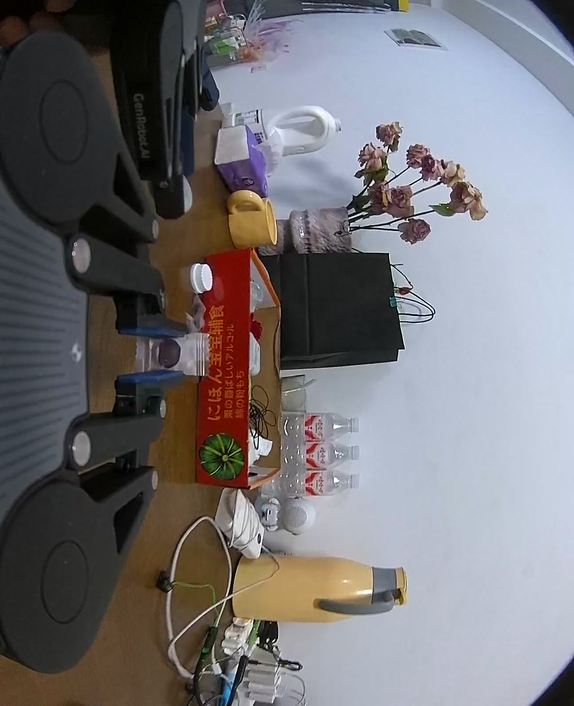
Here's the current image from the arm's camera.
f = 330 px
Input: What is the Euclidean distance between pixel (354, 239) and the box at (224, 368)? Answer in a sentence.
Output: Measured point to point, pixel (354, 239) and the box at (224, 368) are 0.634 m apart.
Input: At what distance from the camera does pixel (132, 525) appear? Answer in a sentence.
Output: In this image, the depth of pixel (132, 525) is roughly 0.075 m.
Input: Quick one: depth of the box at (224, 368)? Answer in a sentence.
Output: Relative to the camera, the box at (224, 368) sits at a depth of 0.419 m.
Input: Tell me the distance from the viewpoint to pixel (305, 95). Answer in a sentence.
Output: Pixel (305, 95) sits 1.105 m from the camera.
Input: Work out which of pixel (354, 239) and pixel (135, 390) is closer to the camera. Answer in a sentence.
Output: Measured from the camera, the closer of pixel (354, 239) and pixel (135, 390) is pixel (135, 390).
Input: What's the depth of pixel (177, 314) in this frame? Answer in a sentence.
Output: Relative to the camera, pixel (177, 314) sits at a depth of 0.384 m.
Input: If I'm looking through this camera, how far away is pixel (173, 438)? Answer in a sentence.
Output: The image puts pixel (173, 438) at a depth of 0.355 m.
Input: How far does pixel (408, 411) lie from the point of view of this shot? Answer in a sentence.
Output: The distance from the camera to pixel (408, 411) is 0.699 m.
